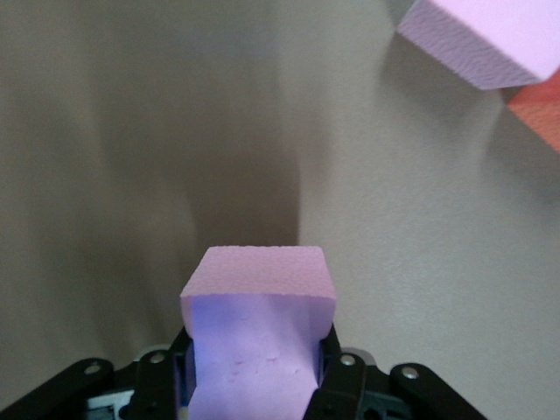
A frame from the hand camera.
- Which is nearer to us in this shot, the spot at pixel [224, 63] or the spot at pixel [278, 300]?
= spot at pixel [278, 300]
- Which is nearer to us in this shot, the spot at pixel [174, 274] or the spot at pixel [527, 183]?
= spot at pixel [527, 183]
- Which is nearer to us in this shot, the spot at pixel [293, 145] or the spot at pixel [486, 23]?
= spot at pixel [486, 23]
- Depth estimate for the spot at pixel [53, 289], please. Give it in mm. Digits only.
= 260
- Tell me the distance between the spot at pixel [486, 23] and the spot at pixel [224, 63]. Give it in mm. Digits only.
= 135
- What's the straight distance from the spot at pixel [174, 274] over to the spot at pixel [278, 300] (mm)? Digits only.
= 143
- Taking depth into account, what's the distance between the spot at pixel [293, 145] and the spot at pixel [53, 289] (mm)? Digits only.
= 215
